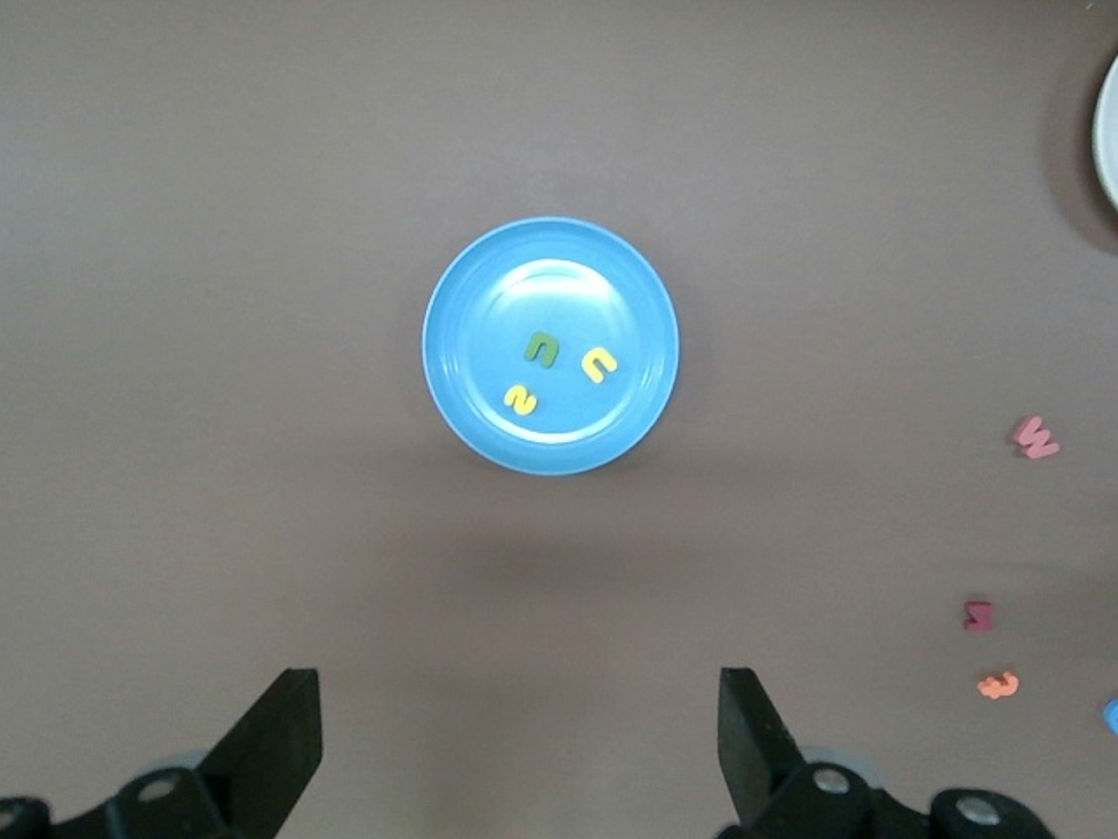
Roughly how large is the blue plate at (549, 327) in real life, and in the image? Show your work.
Actual size ≈ 19.6 cm
Edge pixels: (551, 219), (551, 474)
Apparent size = 474 - 219 = 255 px
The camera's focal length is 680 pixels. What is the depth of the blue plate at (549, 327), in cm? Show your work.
Depth = focal length × actual size / apparent size = 680 × 19.6 / 255 = 52.3 cm
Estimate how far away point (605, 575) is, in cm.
57.5
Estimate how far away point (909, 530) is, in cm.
56.5
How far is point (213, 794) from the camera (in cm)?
11.0
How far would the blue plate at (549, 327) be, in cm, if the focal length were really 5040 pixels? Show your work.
Depth = focal length × actual size / apparent size = 5040 × 19.6 / 255 = 387.4 cm
